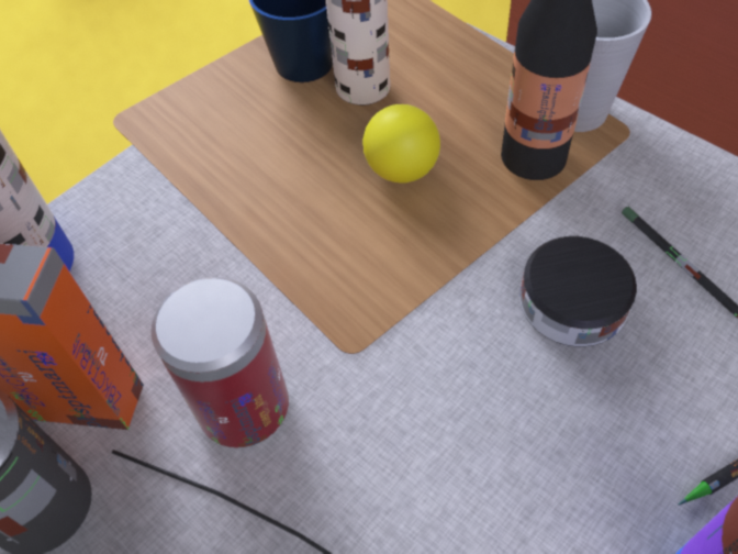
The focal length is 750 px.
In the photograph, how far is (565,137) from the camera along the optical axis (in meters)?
0.62

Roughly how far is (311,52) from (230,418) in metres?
0.38

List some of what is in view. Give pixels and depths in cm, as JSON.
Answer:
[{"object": "box", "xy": [22, 331], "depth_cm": 43.3}, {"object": "ball", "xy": [401, 143], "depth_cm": 61.0}, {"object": "can", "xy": [577, 290], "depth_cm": 54.9}, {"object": "pencil", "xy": [685, 264], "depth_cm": 59.0}]

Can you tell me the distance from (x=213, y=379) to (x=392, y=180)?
0.27 metres

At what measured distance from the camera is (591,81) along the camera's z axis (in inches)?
24.82

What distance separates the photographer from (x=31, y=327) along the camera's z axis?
427 mm

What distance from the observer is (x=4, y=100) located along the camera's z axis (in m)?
1.98

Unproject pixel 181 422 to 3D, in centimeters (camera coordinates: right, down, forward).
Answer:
(-13.4, 10.4, 54.4)

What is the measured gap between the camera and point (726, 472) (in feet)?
1.61

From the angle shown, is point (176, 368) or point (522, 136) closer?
point (176, 368)

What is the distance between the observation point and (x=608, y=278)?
1.815 feet

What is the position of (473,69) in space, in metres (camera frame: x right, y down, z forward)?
(0.105, -0.207, 0.744)

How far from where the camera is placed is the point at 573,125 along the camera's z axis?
0.62 metres

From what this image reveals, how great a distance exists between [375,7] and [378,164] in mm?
134

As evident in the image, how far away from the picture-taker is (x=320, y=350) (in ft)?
1.88

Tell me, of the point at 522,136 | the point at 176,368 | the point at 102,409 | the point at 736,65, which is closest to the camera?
the point at 176,368

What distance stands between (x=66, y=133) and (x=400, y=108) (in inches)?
59.36

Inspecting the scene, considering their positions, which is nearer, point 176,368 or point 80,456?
point 176,368
